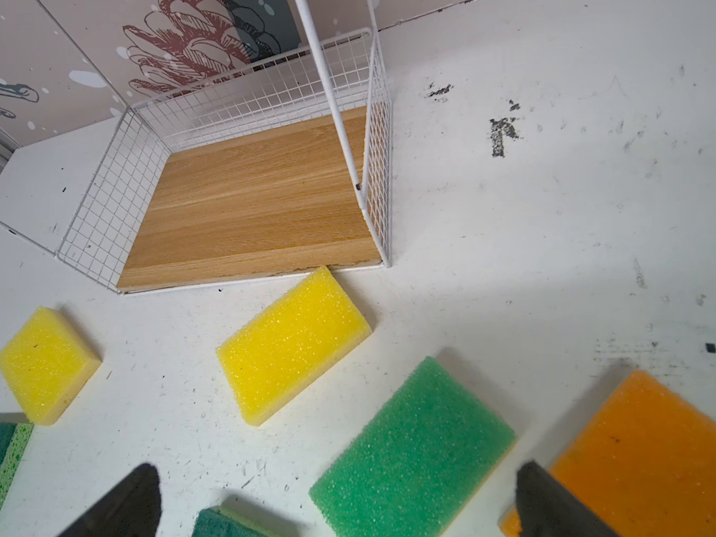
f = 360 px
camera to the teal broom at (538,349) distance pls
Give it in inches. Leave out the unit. can't see any teal broom
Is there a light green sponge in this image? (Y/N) Y
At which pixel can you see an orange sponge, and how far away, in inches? (658,476), 7.6 in
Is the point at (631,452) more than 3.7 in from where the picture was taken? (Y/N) Y
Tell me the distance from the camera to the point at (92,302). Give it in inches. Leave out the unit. 15.5
